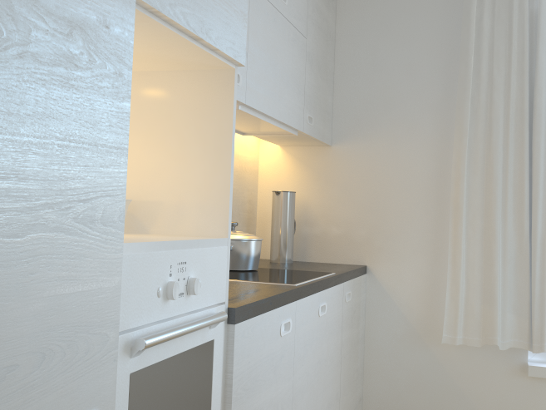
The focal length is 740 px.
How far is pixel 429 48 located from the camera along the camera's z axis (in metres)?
3.68

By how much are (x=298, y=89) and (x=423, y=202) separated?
956mm

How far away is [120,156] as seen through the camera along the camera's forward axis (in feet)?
4.01

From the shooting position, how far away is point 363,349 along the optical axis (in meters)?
3.72

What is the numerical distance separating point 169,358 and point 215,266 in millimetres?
298

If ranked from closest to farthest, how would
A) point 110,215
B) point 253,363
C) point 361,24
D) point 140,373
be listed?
point 110,215 < point 140,373 < point 253,363 < point 361,24

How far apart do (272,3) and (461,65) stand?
1.25 m

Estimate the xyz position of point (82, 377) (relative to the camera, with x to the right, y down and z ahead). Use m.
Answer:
(-0.29, 0.27, 1.14)

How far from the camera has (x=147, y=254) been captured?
4.53 feet

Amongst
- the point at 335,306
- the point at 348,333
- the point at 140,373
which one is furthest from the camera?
the point at 348,333

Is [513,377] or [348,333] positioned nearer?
[348,333]

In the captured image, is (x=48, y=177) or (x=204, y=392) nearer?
(x=48, y=177)

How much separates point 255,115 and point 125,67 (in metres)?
1.43

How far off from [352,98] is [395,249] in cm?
79

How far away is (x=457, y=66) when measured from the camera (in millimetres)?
3639

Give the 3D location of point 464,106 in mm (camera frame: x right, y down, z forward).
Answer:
(913, -471, 3554)

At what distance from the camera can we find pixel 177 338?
153 centimetres

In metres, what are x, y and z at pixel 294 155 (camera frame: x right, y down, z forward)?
(0.11, -0.26, 3.86)

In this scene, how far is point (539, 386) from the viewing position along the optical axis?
3.51 metres

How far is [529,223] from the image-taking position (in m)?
3.48

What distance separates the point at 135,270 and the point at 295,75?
1.89m

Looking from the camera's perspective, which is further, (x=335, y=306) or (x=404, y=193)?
(x=404, y=193)

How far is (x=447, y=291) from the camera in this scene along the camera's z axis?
11.7 feet
